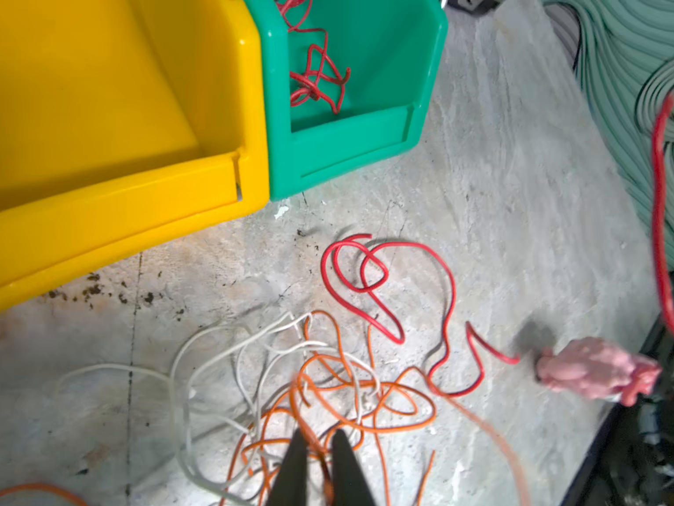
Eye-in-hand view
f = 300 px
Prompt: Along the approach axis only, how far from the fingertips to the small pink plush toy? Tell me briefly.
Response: 9.8 centimetres forward.

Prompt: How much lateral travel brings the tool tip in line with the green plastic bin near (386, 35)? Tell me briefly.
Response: Looks like 4.6 centimetres right.

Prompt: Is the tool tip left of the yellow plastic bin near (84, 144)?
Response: Nope

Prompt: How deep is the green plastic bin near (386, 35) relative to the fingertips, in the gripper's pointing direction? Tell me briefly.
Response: 16.2 centimetres ahead.

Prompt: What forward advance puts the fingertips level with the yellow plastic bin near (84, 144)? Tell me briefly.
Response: 9.3 centimetres forward.

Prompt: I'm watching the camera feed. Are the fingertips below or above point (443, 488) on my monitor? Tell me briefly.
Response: In the photo, the fingertips are above point (443, 488).

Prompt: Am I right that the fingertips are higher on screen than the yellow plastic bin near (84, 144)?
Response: Nope.

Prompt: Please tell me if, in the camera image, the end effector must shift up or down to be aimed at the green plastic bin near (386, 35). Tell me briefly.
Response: It has to go up to point at the green plastic bin near (386, 35).

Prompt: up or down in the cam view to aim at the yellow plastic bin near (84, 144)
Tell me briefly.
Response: Up in the wrist-cam view.

